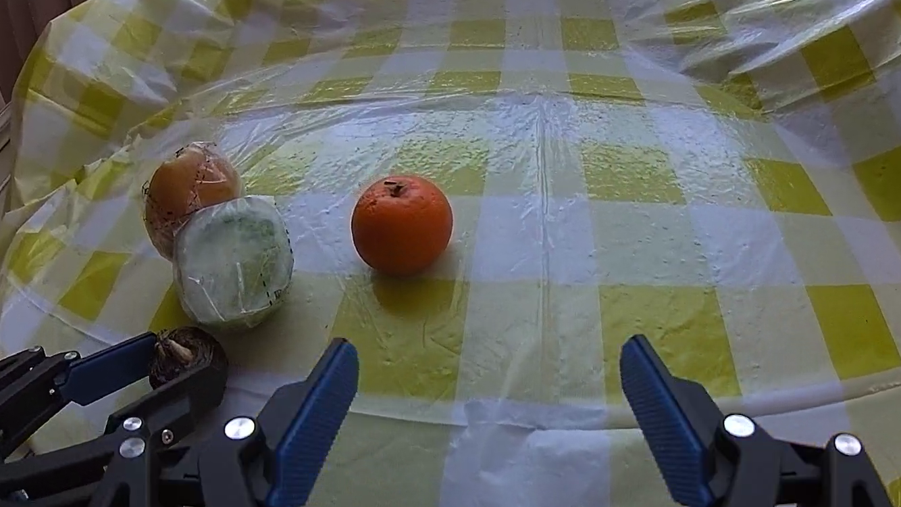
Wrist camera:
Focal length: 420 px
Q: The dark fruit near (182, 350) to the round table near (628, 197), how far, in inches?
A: 8.9 inches.
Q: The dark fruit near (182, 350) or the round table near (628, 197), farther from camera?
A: The round table.
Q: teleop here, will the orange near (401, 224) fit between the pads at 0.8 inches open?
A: No.
